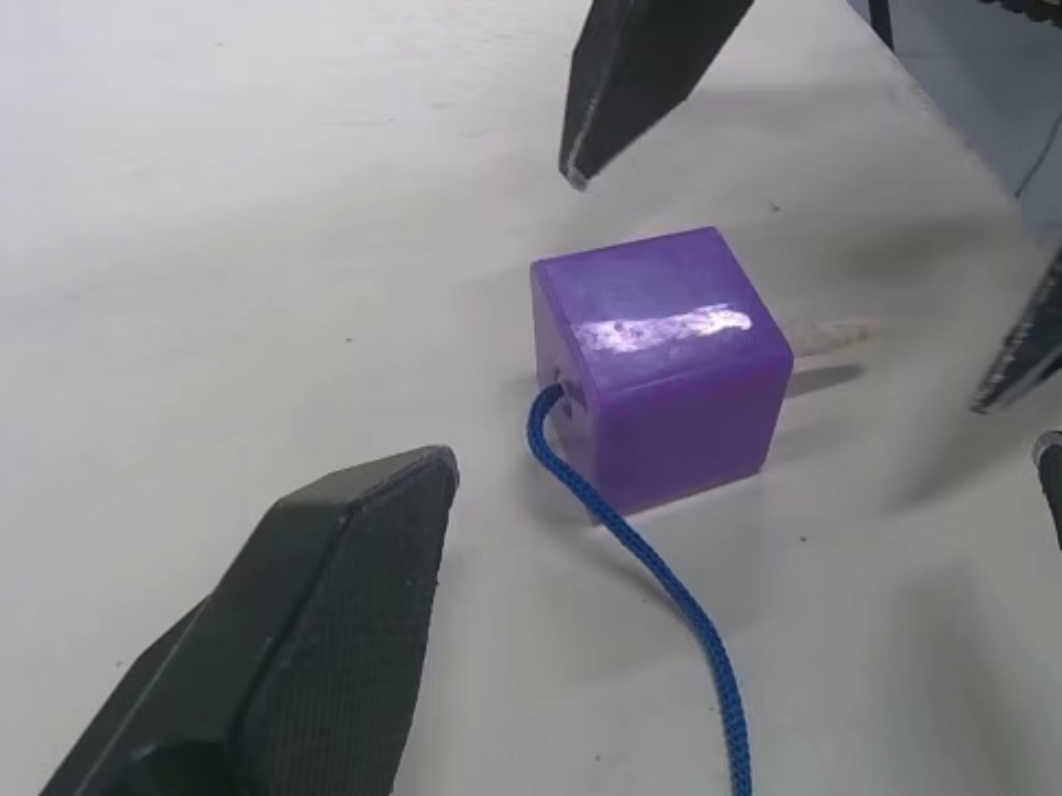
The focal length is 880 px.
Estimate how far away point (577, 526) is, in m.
0.130
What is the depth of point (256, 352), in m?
0.147
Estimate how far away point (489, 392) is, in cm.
14.5
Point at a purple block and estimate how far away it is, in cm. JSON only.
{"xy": [658, 337], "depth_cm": 11.8}
